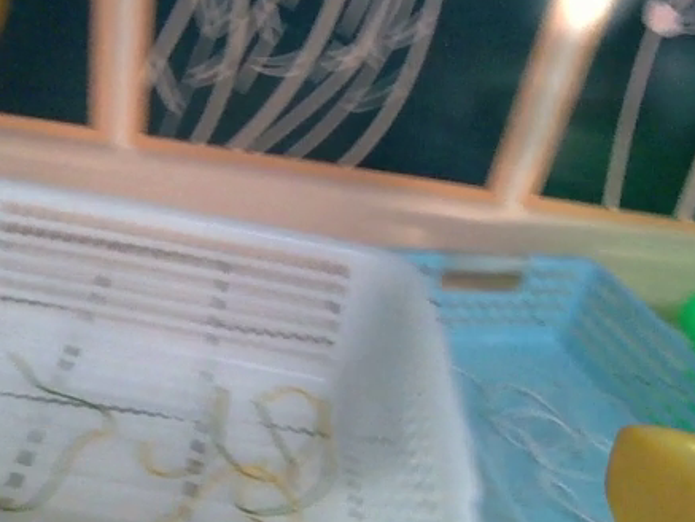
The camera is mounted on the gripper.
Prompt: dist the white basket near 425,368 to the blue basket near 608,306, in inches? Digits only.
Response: 10.0

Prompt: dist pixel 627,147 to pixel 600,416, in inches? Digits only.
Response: 9.0

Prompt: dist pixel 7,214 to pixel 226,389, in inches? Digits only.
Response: 7.8

